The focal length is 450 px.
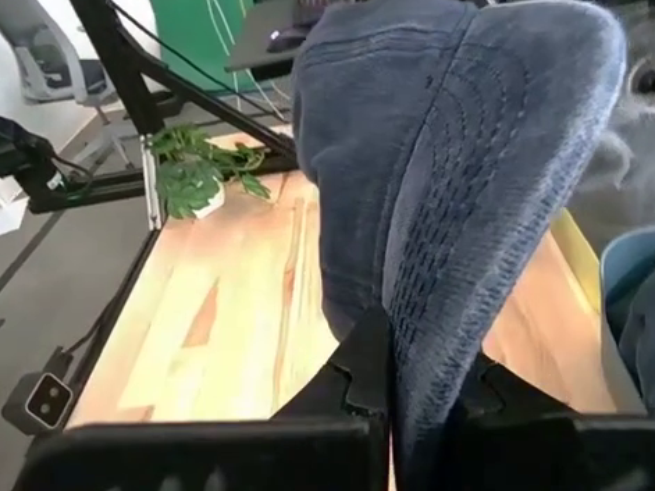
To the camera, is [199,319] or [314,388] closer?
[314,388]

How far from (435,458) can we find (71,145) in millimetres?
3870

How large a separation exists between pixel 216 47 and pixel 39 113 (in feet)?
4.056

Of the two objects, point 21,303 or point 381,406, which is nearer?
point 381,406

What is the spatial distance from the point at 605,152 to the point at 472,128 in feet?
1.465

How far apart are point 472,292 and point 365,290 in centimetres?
7.0

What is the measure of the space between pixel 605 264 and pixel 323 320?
0.957 feet

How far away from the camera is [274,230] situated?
2.174 ft

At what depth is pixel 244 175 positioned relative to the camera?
2.305ft

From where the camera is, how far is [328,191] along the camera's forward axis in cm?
15.8

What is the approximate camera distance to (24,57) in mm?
2802

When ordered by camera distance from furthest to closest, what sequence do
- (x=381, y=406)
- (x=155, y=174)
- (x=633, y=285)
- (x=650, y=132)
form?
(x=155, y=174)
(x=650, y=132)
(x=633, y=285)
(x=381, y=406)

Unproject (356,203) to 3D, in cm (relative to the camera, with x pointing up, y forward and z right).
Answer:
(1.4, 14.8, 1.0)

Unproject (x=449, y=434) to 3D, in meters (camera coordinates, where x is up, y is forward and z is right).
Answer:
(-0.028, 0.065, 0.018)

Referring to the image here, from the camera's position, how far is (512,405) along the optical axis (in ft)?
0.192

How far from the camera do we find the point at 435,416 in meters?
0.070

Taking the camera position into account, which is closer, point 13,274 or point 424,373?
point 424,373

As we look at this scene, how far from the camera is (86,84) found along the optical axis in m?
2.865

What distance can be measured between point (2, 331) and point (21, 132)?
158.5 centimetres

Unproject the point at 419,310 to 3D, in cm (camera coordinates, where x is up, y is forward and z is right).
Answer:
(-1.3, 8.6, 1.8)

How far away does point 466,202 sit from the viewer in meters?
0.087

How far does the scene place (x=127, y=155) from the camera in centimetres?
323.7

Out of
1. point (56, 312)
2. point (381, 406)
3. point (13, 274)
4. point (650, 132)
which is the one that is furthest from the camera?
point (13, 274)
